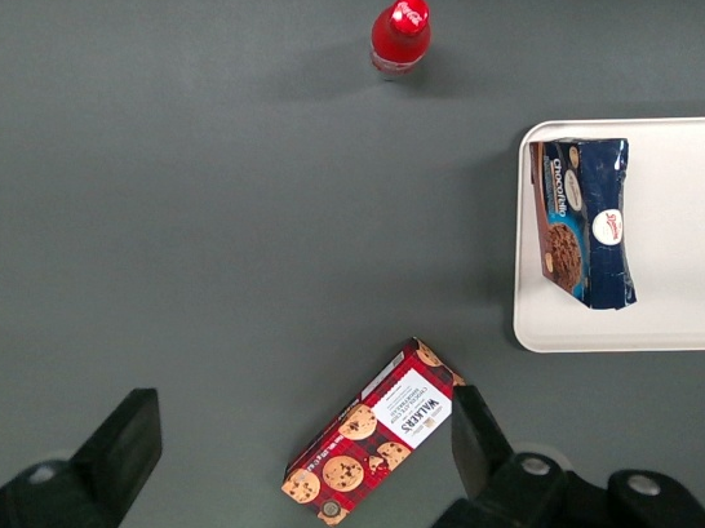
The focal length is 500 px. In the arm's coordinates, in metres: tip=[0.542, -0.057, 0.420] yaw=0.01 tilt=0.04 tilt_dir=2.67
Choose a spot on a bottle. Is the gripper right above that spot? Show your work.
Bottle: at (402, 32)
Where the gripper would land: (339, 219)
Error right in the image ≈ 0.056 m
Error up in the image ≈ 0.168 m
Image right, in the arm's axes = (cos(yaw), sin(yaw)) = (cos(0.01), sin(0.01)) = (1.000, 0.010)
Image up, in the arm's axes = (-sin(yaw), cos(yaw)) = (-0.010, 1.000)
Move = error right * image right + error up * image up = 0.056 * (1.000, 0.010) + 0.168 * (-0.010, 1.000) = (0.054, 0.169) m
Goal = tip + move = (0.542, -0.057) + (0.054, 0.169) = (0.596, 0.112) m
Distance to move = sqrt(0.054^2 + 0.169^2) = 0.177 m
Lined up (within 0.02 m)? 0.177 >= 0.02, so no
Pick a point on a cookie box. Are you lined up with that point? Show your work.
Cookie box: at (402, 407)
Where the gripper would land: (339, 219)
Error right in the image ≈ 0.070 m
Error up in the image ≈ -0.209 m
Image right, in the arm's axes = (cos(yaw), sin(yaw)) = (cos(0.01), sin(0.01)) = (1.000, 0.010)
Image up, in the arm's axes = (-sin(yaw), cos(yaw)) = (-0.010, 1.000)
Move = error right * image right + error up * image up = 0.070 * (1.000, 0.010) + (-0.209) * (-0.010, 1.000) = (0.072, -0.208) m
Goal = tip + move = (0.542, -0.057) + (0.072, -0.208) = (0.614, -0.265) m
Distance to move = sqrt(0.072^2 + (-0.208)^2) = 0.220 m
Lined up (within 0.02 m)? 0.220 >= 0.02, so no
